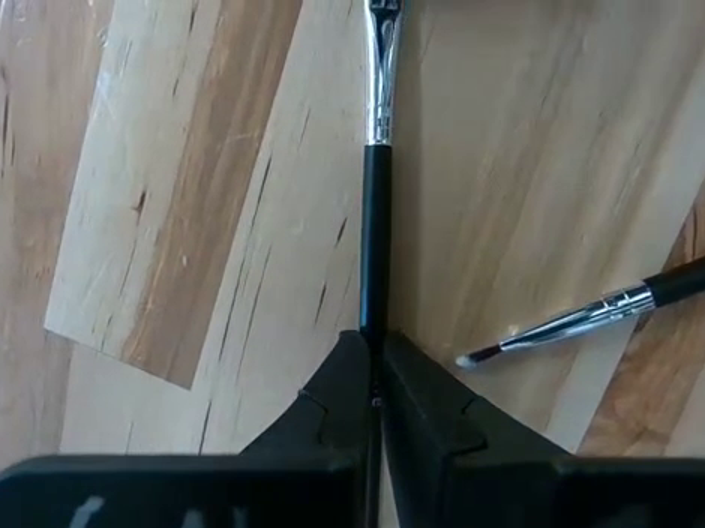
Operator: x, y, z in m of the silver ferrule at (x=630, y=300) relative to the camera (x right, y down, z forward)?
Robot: 0.057, 0.005, 0.093
